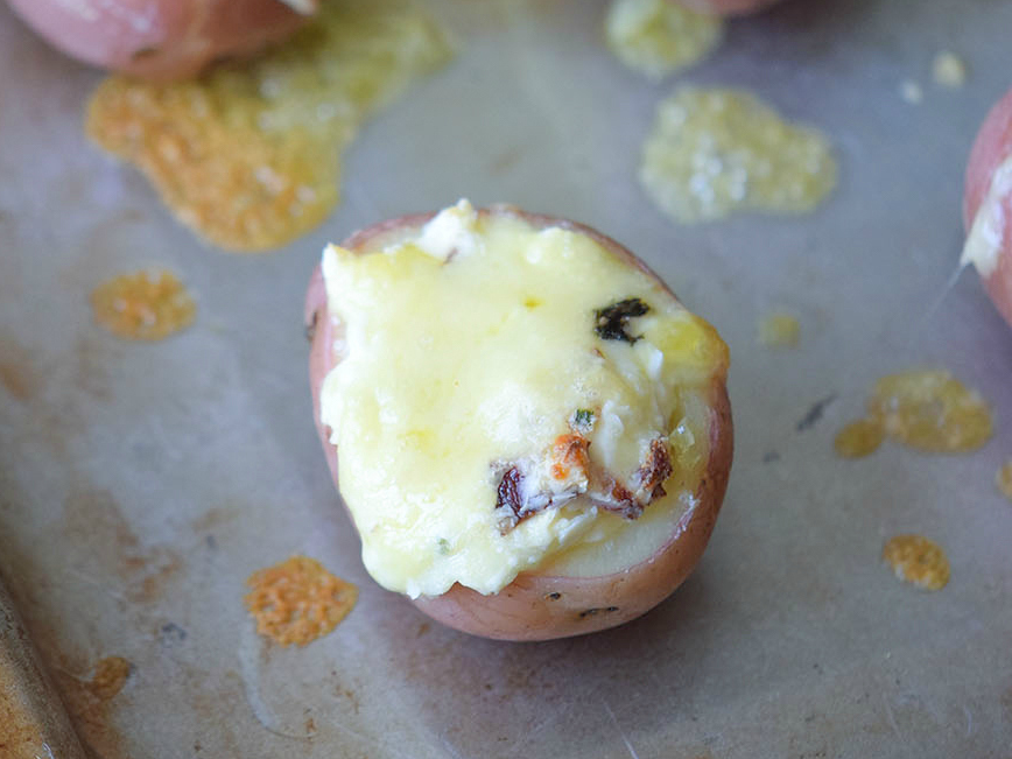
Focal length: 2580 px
Out of the bacon bit in filling at (x=578, y=482) and the spot at (x=150, y=367), which one is the farther away? Answer in JSON.
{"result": "spot at (x=150, y=367)"}
Out of the spot at (x=828, y=37) and the spot at (x=374, y=315), which one is the farther away? Answer in JSON.
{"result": "spot at (x=828, y=37)"}
Camera distance of the small red potato at (x=553, y=590), in millimeters? Answer in JSON.
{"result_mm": 305}
If I'm looking through this camera, how far away is the spot at (x=932, y=740), in millimeters? Answer in JSON.
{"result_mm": 319}
